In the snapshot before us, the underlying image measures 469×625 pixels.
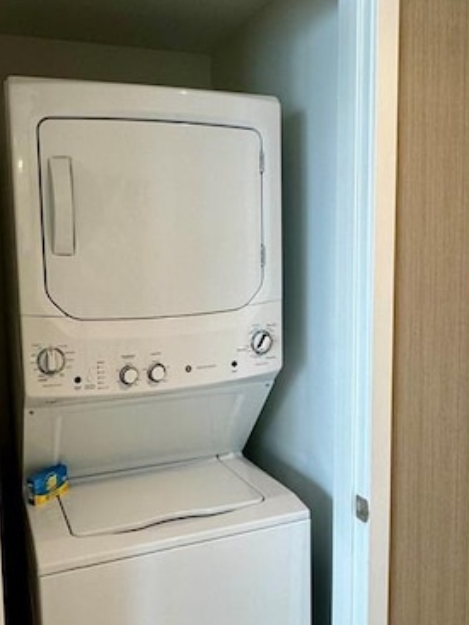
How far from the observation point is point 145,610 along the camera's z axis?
1.28 m

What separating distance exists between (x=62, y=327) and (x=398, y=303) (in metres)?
0.76

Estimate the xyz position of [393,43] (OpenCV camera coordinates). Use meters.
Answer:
(0.33, -0.56, 1.23)

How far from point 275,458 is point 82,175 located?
110cm

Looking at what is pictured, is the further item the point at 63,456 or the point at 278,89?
the point at 278,89

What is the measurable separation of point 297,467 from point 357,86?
107 centimetres

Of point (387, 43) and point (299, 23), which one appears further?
point (299, 23)

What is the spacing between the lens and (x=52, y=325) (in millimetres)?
1274

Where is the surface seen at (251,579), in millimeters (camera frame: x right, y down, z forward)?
(34, 640, 1396)

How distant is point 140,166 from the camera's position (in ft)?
4.32

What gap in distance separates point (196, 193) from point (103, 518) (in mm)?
808

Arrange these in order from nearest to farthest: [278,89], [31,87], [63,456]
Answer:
[31,87], [63,456], [278,89]

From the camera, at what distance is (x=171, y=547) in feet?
4.24

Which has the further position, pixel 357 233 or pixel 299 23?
pixel 299 23

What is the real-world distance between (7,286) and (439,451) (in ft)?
4.12

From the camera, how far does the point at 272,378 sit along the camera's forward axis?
5.16 ft

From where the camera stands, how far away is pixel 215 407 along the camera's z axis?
5.22 feet

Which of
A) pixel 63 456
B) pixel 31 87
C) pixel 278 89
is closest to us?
pixel 31 87

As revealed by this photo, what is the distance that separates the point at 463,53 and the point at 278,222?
1.82 feet

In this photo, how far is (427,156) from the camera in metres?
1.32

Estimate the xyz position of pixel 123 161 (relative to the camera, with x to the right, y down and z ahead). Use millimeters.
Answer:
(-260, -347, 1301)

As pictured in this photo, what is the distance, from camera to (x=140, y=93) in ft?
4.29

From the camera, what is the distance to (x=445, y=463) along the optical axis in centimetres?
143
